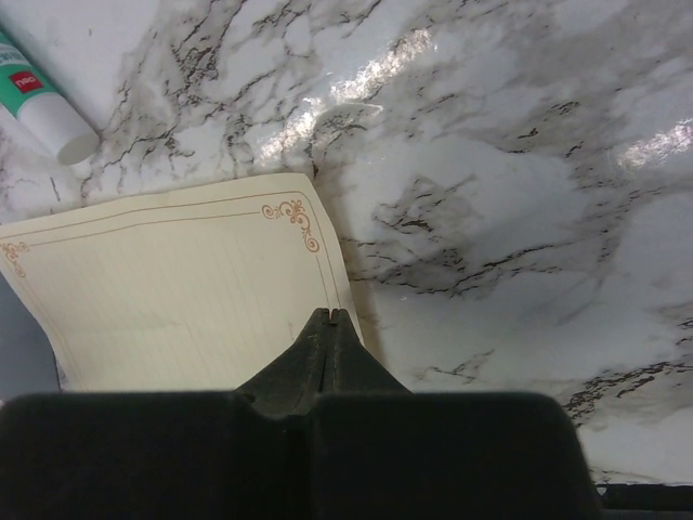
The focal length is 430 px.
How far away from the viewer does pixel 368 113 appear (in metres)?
0.13

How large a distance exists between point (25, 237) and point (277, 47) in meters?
0.18

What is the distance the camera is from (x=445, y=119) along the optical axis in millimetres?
121

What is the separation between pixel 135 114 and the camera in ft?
0.55

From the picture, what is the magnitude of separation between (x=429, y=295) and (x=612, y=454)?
0.09 meters

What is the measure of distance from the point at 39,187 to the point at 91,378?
12.1cm

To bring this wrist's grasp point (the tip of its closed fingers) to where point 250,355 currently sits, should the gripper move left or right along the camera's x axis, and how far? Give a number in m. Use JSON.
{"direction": "left", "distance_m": 0.042}

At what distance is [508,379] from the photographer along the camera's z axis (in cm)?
15.2

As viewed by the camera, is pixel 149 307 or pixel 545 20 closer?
pixel 545 20

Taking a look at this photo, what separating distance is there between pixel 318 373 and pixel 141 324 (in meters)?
0.17

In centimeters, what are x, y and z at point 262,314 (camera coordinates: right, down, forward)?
(-3.8, 2.3, 18.8)

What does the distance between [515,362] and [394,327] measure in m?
0.04

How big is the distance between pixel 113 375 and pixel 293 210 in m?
0.18

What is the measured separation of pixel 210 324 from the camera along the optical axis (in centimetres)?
20.6

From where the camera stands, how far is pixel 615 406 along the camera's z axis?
140 millimetres

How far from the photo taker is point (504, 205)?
0.12 metres

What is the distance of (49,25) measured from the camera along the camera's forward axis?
16.6cm

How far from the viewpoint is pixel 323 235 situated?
6.06 inches

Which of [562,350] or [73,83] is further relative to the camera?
[73,83]

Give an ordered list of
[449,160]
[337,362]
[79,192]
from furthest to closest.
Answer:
[79,192] → [449,160] → [337,362]

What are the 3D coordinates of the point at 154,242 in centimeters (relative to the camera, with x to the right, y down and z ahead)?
(-9.0, -0.9, 19.5)

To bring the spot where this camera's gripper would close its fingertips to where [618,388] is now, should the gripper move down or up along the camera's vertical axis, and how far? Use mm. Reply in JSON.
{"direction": "down", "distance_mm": 21}

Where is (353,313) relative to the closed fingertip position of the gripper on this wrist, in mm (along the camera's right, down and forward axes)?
(8, 0, 17)

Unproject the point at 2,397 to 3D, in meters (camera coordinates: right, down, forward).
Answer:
(-0.317, 0.123, 0.384)

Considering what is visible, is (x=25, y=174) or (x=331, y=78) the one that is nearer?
(x=331, y=78)

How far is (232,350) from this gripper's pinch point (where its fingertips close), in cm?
8.1

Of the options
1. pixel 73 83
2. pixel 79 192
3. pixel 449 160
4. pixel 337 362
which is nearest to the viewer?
pixel 337 362
